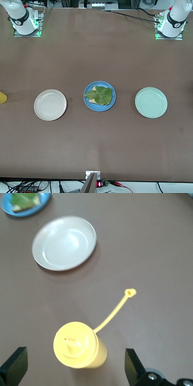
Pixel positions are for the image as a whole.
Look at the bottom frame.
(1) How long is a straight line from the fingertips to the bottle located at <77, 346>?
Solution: 53 mm.
